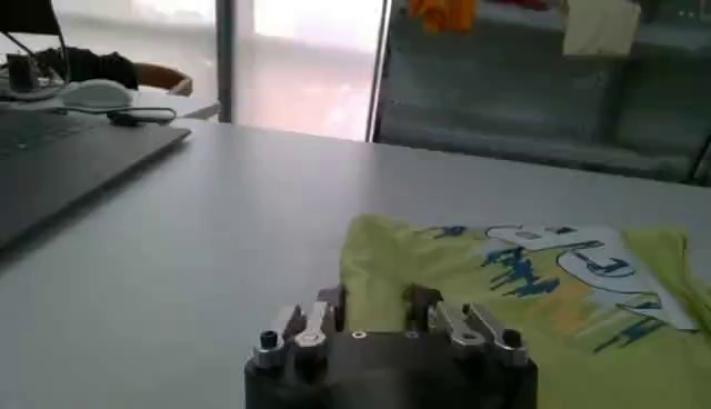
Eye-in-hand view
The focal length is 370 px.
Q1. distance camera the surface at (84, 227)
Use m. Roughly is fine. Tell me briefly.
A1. The surface at (84, 227) sits 0.3 m from the camera.

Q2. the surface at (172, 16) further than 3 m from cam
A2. no

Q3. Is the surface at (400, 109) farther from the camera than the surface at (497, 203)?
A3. yes

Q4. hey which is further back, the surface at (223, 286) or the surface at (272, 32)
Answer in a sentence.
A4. Given the surface at (223, 286) and the surface at (272, 32), the farther one from the lens is the surface at (272, 32).

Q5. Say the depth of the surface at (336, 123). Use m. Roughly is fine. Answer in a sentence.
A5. The range from the camera to the surface at (336, 123) is 1.7 m.

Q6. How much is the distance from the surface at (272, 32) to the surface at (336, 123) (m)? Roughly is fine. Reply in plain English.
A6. Straight-line distance, the surface at (272, 32) to the surface at (336, 123): 0.5 m.

